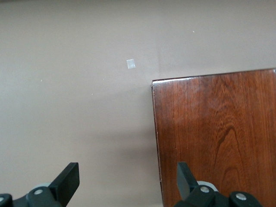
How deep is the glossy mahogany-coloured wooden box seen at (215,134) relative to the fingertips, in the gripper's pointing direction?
roughly 18.9 centimeters
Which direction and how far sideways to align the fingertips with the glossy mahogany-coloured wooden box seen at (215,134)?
right 17.2 centimeters
